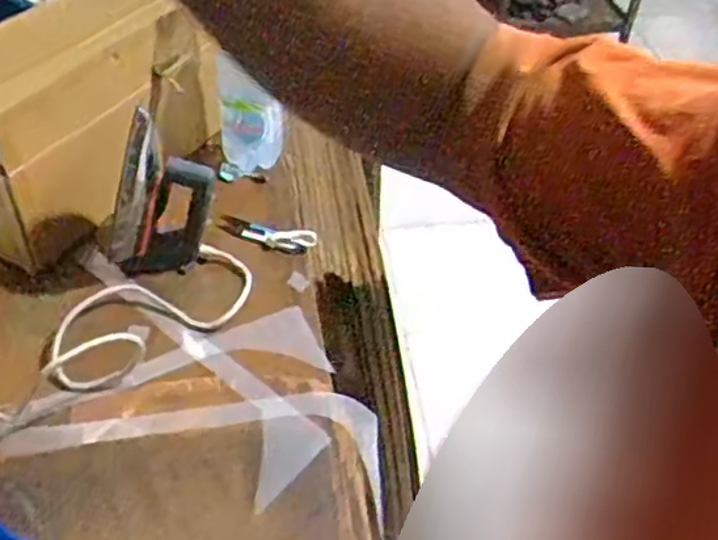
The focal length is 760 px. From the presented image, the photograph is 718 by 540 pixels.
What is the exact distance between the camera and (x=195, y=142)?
1.107m

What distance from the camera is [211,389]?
847 millimetres

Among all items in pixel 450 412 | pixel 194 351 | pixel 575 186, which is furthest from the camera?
pixel 450 412

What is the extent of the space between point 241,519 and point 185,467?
3.33 inches

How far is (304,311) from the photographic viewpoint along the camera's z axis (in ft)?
3.159

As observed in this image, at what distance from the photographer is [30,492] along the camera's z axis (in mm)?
756

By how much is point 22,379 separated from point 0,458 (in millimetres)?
160

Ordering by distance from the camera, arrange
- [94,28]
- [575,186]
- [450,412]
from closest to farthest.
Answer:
[575,186], [94,28], [450,412]

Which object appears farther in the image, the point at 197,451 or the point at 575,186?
the point at 197,451

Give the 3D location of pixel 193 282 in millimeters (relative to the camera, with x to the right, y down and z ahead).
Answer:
(-208, 16, 956)

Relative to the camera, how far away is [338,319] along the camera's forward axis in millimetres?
997

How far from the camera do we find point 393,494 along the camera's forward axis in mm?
1084

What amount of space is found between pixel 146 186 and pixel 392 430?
1.536 ft

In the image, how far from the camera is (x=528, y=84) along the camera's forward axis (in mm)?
345

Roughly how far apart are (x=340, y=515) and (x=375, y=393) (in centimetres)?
31.2

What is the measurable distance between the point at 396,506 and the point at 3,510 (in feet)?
1.757

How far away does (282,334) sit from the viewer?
0.926 metres

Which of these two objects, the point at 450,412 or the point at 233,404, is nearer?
the point at 233,404

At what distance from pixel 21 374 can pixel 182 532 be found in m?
0.329

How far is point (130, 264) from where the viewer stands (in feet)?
3.150

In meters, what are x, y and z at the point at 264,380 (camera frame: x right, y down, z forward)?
(-0.106, 0.123, 0.850)

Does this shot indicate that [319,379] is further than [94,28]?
No

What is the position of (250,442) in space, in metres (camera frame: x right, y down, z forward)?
(-0.114, 0.182, 0.805)
